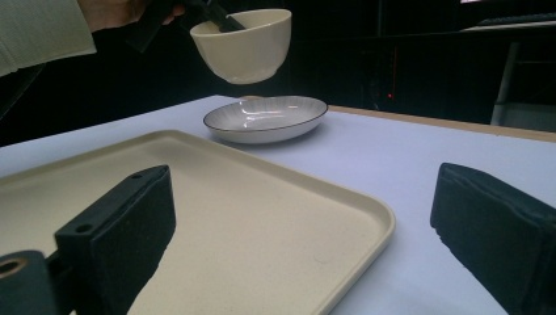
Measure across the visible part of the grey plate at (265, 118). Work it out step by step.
Actual size ≈ 16.1 cm
Edges: (203, 124), (321, 116)
Size in pixels = sqrt((321 - 203)^2 + (124 - 116)^2) = 118 px
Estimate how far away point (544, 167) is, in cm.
24.9
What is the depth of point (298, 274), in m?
0.168
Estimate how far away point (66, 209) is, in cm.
26.5
